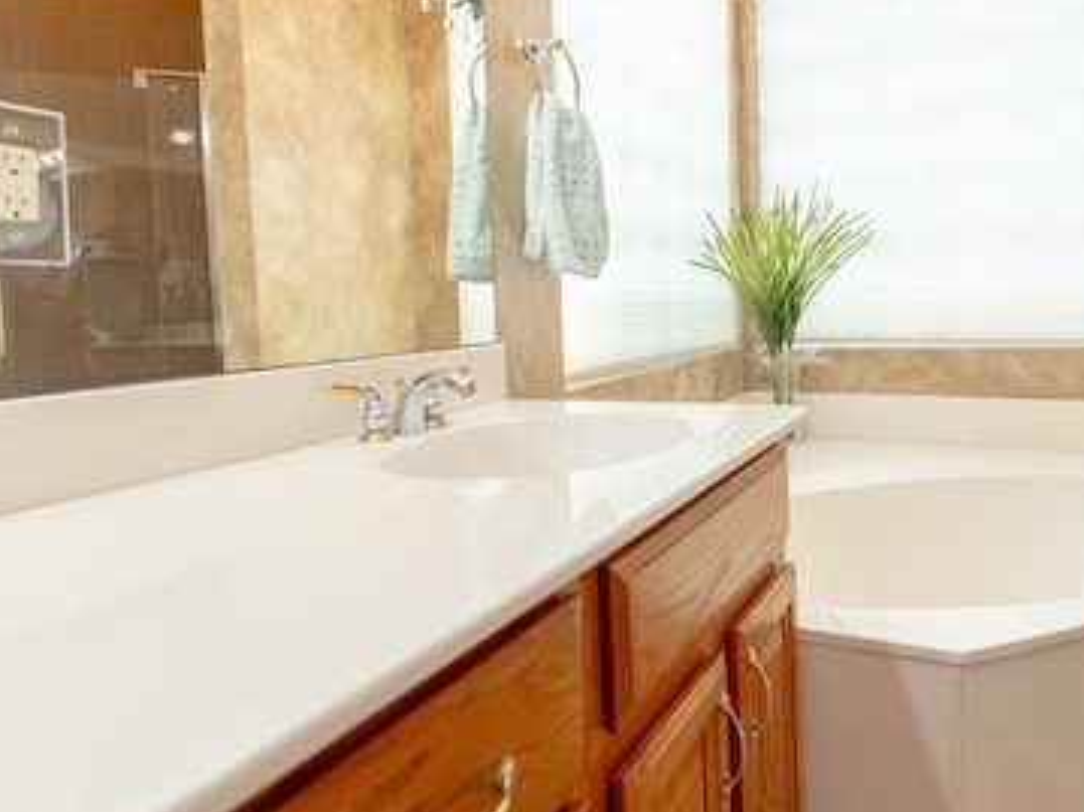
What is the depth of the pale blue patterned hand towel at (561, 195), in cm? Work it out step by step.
Edge pixels: (569, 99), (566, 274)
Physical size ≈ 34.1 cm
Size in the image = √((569 - 566)² + (274 - 99)²) = 175 px
Focal length ≈ 860 px
Depth = focal length · physical size / size in the image = 860 · 34.1 / 175 = 167.6 cm
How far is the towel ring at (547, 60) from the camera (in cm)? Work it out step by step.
Edge pixels: (537, 38), (578, 109)
Physical size ≈ 16.3 cm
Size in the image = √((578 - 537)² + (109 - 38)²) = 82 px
Depth = focal length · physical size / size in the image = 860 · 16.3 / 82 = 171.0 cm
